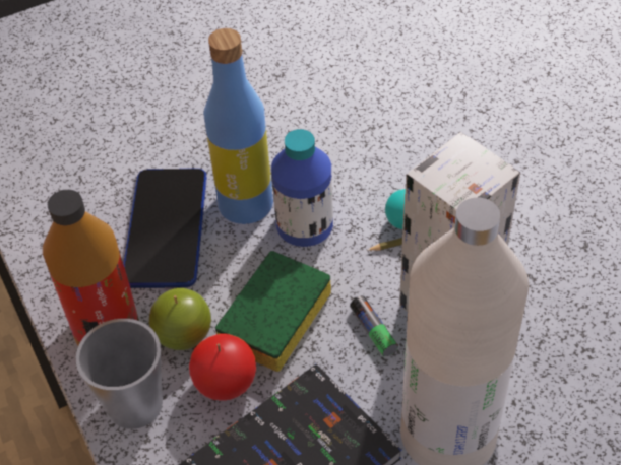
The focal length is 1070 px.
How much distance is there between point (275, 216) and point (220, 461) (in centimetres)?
27.7

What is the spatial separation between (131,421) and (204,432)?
0.07m

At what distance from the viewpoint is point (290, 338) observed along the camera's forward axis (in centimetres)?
101.2

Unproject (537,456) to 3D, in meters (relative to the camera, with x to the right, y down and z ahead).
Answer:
(0.203, 0.201, 0.957)

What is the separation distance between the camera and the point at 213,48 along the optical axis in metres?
0.97

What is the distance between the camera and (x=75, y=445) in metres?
1.97

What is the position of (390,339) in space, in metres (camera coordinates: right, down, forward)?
(0.077, 0.102, 1.019)

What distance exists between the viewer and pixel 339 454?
3.106 ft

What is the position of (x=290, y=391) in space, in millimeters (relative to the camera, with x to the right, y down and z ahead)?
(-19, 147, 989)

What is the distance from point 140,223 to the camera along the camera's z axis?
3.717 feet

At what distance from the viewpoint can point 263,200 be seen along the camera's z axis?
44.21 inches

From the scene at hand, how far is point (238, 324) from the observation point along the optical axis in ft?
3.35

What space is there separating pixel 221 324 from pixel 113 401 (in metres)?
0.14

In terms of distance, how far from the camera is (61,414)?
201.5 centimetres

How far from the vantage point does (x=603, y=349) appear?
1024mm

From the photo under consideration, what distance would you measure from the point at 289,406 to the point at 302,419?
0.02m
